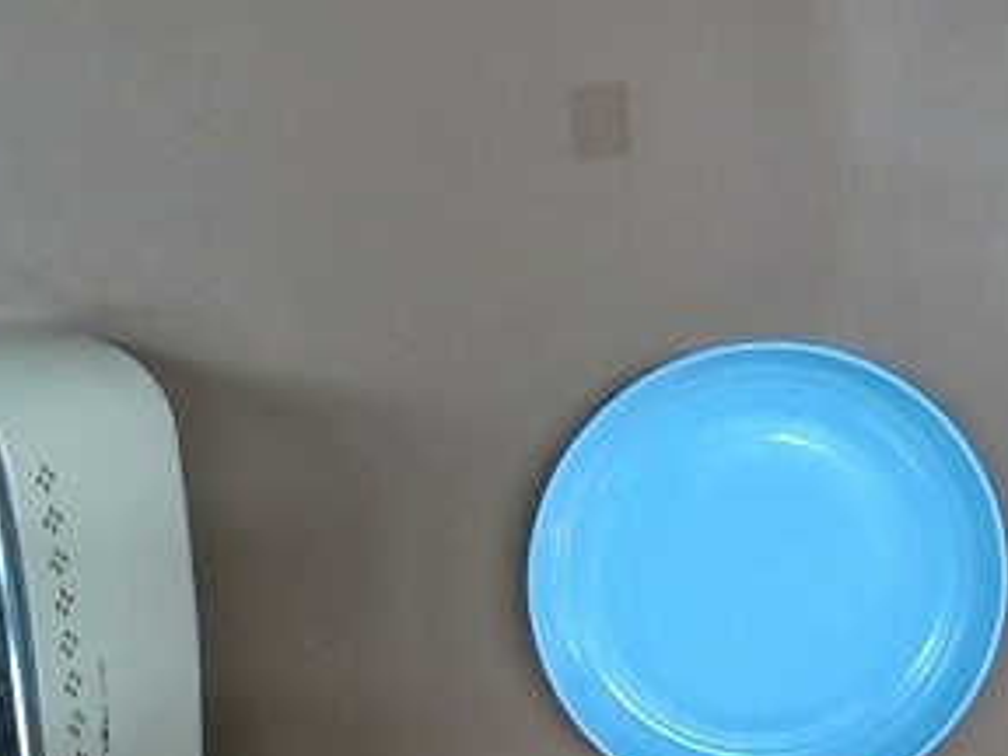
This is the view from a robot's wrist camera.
**Question:** What is the distance between the camera and the blue plate? Answer in a sentence.
**Answer:** It's roughly 57.3 centimetres from the lens.

**Question:** Would you mind estimating how wide the blue plate is? Tell me briefly.
**Answer:** Looks like 19.8 centimetres.

